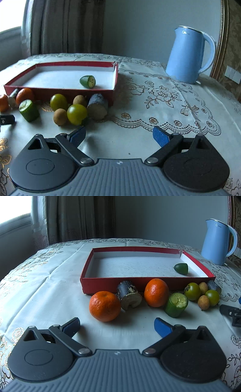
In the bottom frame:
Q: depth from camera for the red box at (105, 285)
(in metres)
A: 0.196 metres
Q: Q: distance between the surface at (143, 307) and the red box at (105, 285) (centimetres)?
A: 7.6 centimetres
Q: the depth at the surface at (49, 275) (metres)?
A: 0.260 metres
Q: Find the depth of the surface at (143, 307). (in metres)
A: 0.178 metres
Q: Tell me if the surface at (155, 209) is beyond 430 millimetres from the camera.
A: yes
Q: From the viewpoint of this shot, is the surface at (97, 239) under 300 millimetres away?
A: no
